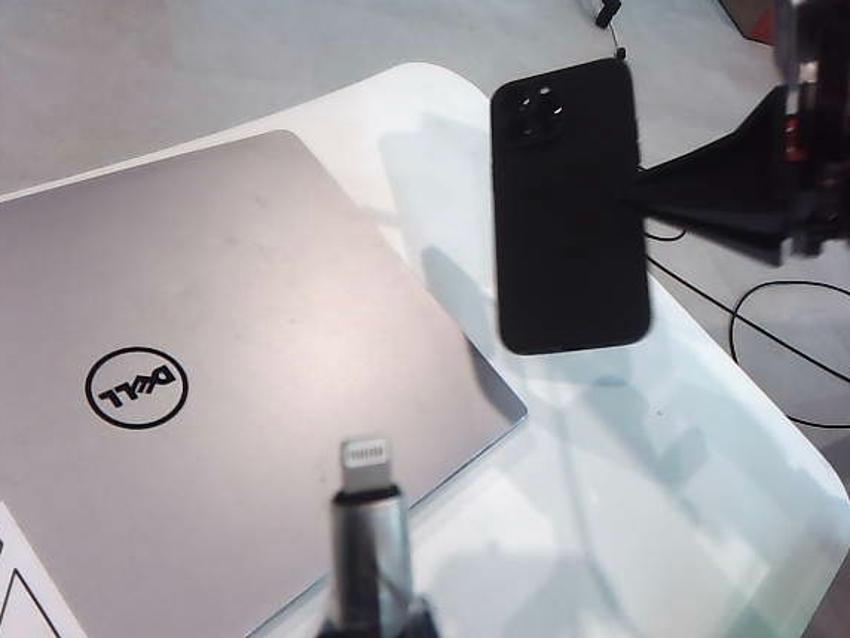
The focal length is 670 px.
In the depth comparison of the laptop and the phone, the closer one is the laptop.
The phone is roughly 70 mm across.
